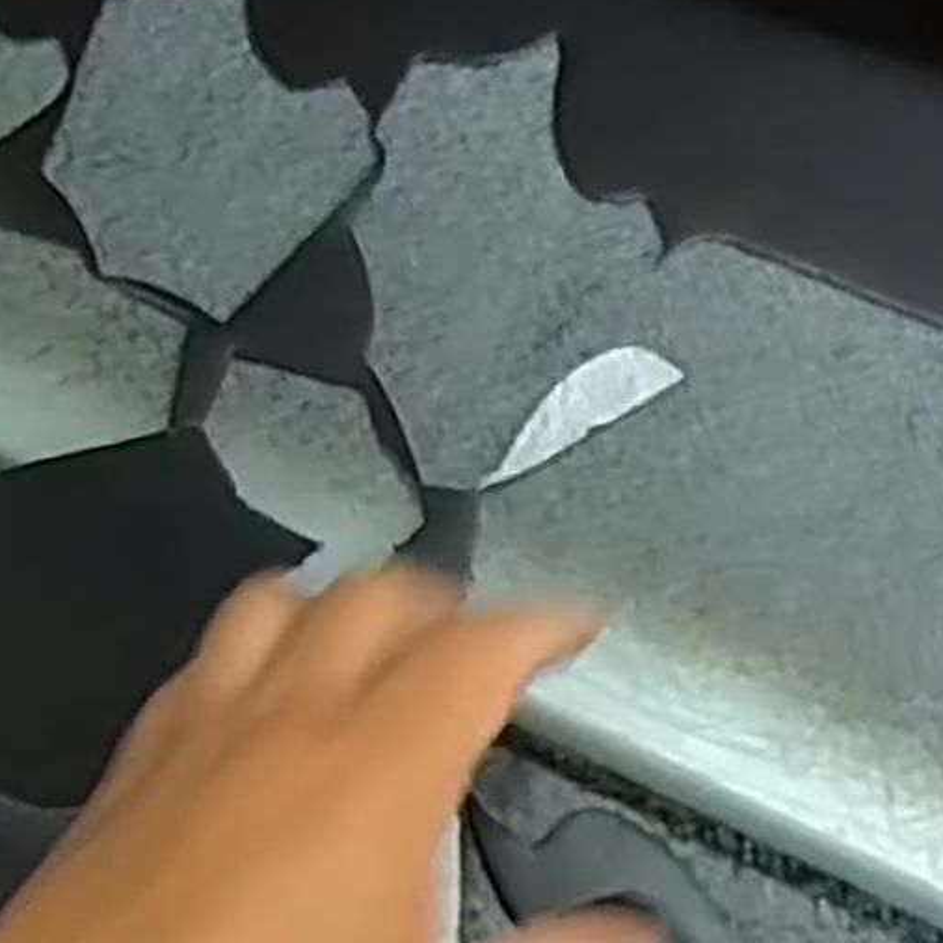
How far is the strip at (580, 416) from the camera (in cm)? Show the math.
Opposite edges: (477, 488), (681, 370)
Real size ≈ 6.9 cm
Apparent size = √((681 − 477)² + (488 − 370)²) = 236 px
Focal length ≈ 1390 px
Distance = focal length × real size ÷ apparent size = 1390 × 6.9 ÷ 236 = 40.6 cm
